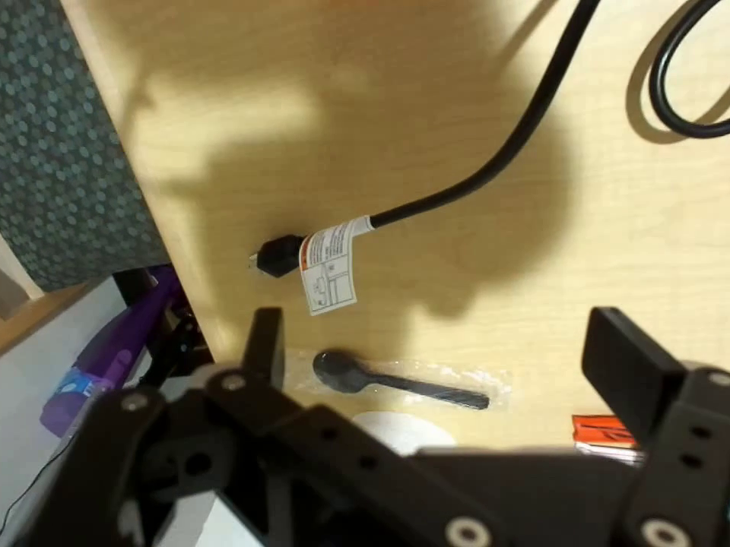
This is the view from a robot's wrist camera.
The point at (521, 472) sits 0.094 m from the camera.
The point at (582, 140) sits 0.337 m from the camera.
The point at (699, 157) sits 0.331 m from the camera.
